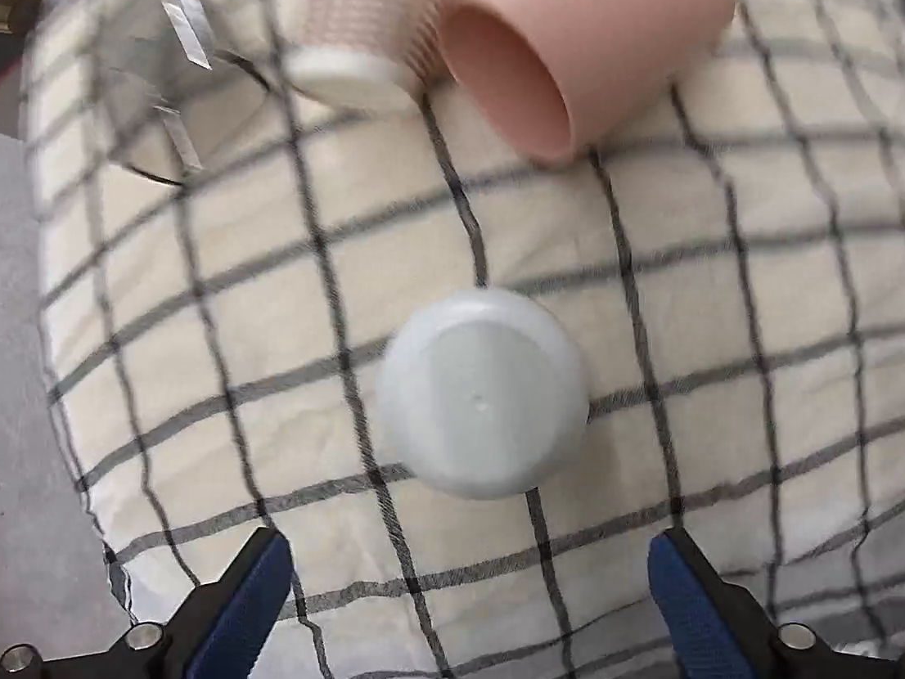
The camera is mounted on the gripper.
Q1. To grasp the white cup, what opening width is needed?
A1. 61 mm

Q2. Tell which is farther away: the checked cloth or the white cup.
A2. The checked cloth

